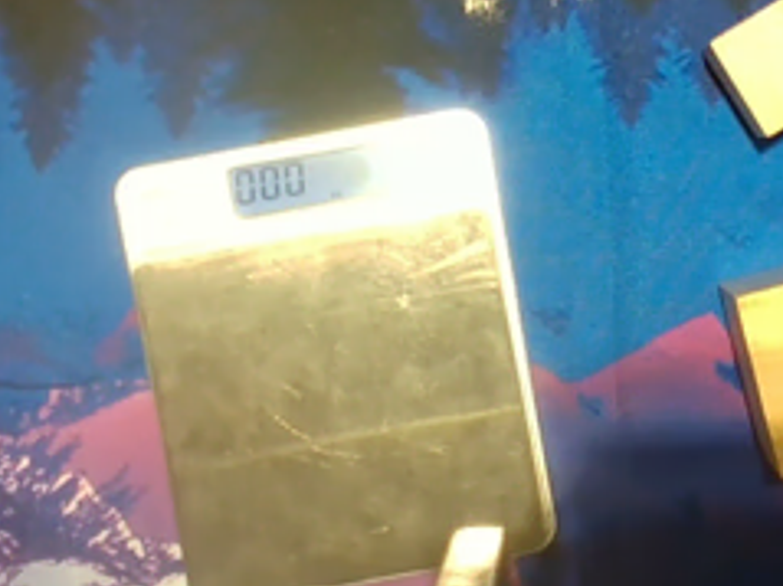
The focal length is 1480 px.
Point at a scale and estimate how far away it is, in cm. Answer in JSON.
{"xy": [319, 256], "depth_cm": 41.4}
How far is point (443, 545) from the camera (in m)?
0.415
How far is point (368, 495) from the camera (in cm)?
41.3
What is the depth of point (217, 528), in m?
0.413
